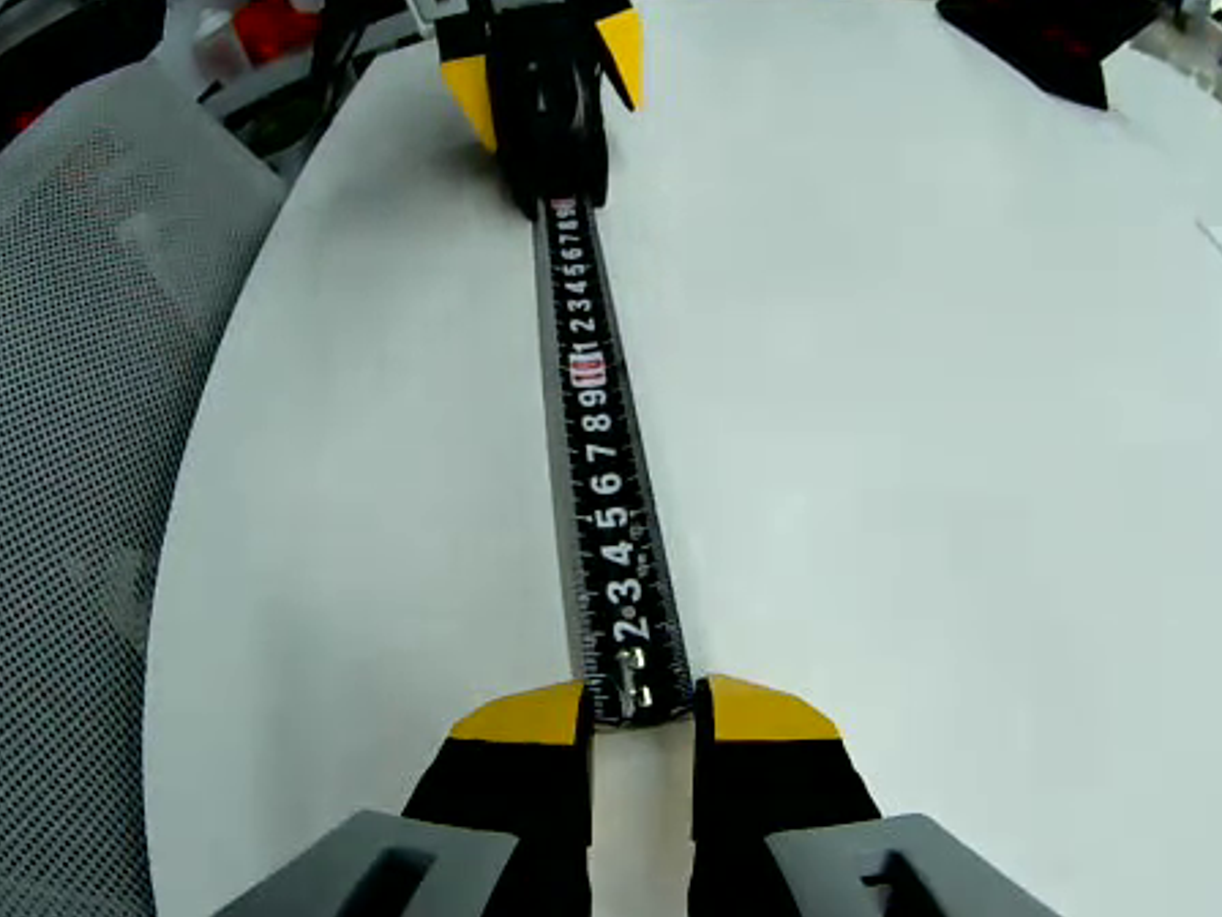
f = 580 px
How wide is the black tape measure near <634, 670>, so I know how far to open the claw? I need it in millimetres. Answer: 25 millimetres
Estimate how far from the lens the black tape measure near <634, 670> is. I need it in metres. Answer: 0.118 metres
